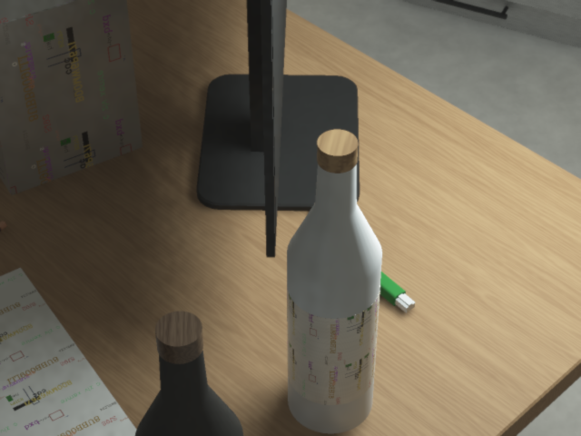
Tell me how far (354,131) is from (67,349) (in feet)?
1.342

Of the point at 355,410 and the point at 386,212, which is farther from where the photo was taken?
the point at 386,212

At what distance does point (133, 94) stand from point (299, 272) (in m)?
0.421

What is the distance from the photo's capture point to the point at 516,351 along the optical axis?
120.6 cm

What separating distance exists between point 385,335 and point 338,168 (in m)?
0.307

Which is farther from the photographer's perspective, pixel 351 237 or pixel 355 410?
pixel 355 410

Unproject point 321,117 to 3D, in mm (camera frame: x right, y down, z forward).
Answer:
(35, -111, 1437)

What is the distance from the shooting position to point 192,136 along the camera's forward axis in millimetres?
1430

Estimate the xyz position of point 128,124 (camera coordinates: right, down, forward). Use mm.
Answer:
(-172, -99, 1386)

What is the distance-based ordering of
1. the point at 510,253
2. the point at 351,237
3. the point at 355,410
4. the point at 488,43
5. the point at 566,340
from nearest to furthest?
1. the point at 351,237
2. the point at 355,410
3. the point at 566,340
4. the point at 510,253
5. the point at 488,43

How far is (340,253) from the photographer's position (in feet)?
3.284

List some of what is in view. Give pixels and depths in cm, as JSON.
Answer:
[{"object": "bottle", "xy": [332, 298], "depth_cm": 101.9}, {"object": "monitor", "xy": [242, 136], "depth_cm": 141.4}]

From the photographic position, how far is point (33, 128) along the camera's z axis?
4.335ft

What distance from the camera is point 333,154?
949mm

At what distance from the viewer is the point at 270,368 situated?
119.3 cm

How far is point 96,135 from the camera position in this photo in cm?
137.2

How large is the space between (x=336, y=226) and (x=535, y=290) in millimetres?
342

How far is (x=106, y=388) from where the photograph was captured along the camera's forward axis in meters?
1.176
